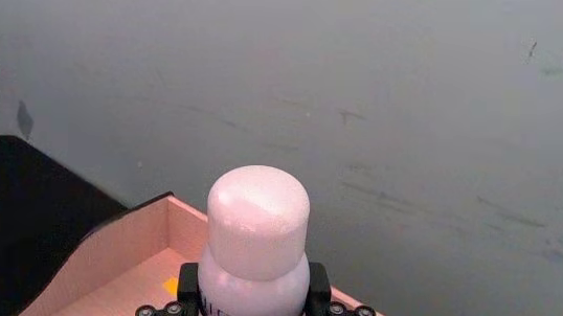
1. How broad is the white cap at [257, 203]? Use millimetres.
27 millimeters
2. Work out how far the white cap at [257, 203] is from the camera's viewpoint. Use millimetres.
109 millimeters
